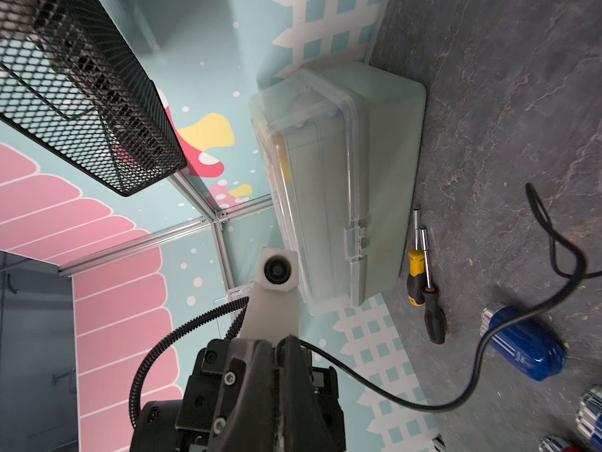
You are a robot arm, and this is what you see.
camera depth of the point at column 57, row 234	62.6 cm.
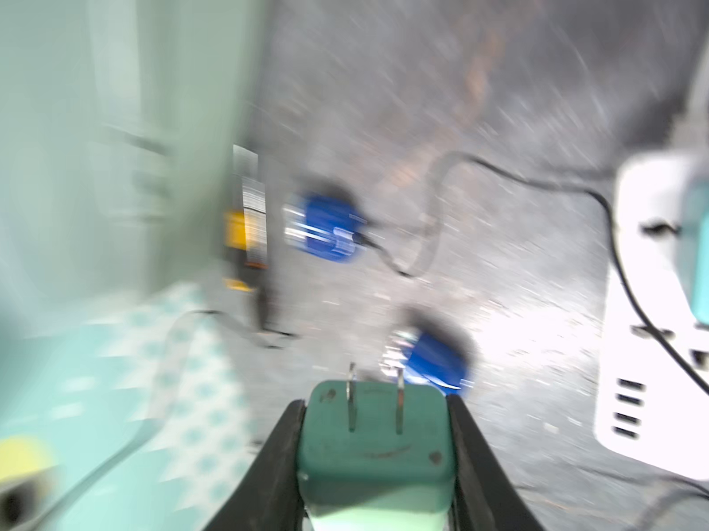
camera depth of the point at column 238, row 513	6.1 cm.
